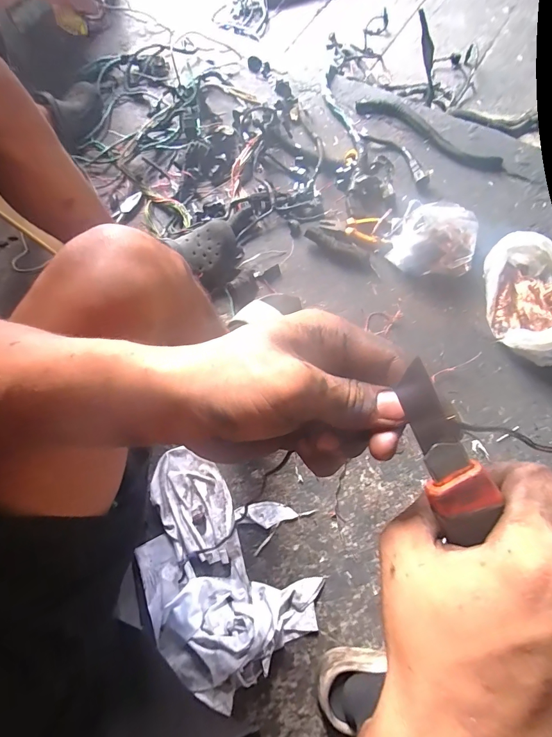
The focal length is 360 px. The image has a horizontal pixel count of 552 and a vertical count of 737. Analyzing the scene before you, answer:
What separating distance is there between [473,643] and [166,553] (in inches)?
25.40

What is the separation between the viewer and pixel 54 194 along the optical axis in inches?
19.28

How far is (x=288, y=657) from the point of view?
621mm

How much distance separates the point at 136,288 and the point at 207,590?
58.2cm

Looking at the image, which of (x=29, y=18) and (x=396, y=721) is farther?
(x=29, y=18)

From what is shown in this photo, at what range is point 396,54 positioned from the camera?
4.190ft

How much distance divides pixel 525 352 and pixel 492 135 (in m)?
0.550

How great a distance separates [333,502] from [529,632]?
56.5 cm

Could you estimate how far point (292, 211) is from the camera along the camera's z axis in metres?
0.846

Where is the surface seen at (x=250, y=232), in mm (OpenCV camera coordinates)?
(-59, -318, 835)

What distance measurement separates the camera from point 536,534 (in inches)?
5.69

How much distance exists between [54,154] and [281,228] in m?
0.494

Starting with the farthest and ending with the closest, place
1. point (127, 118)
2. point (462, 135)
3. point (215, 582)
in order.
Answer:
point (127, 118) → point (462, 135) → point (215, 582)

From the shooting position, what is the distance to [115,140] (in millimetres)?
932

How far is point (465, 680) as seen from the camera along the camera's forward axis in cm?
13.8

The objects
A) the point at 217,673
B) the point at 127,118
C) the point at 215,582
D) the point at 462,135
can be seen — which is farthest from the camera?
the point at 127,118

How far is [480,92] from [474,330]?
3.180ft

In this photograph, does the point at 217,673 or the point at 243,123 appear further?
the point at 243,123

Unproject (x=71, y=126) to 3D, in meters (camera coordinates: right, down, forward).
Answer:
(-0.527, -0.626, 0.929)

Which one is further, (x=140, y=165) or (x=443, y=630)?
(x=140, y=165)

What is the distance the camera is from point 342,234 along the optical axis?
0.811 metres

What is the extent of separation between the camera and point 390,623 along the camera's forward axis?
165mm

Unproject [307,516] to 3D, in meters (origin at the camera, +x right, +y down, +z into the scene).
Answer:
(0.058, 0.269, 0.676)
